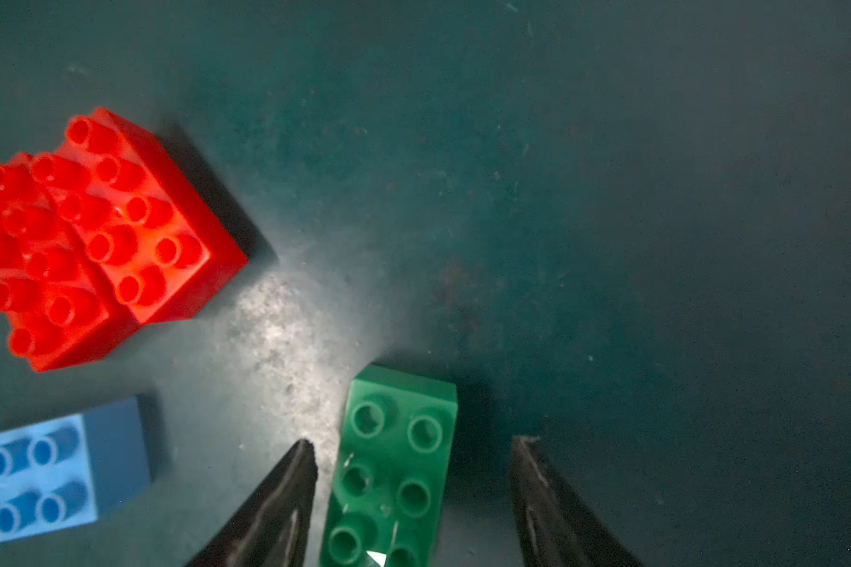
### Does a tool sliding straight from the blue brick near 36,479 to the green building block near 402,408 move toward the image's left edge?
No

### Suppose a sheet of paper hides the photo's left half. Would most of the blue brick near 36,479 be hidden?
Yes

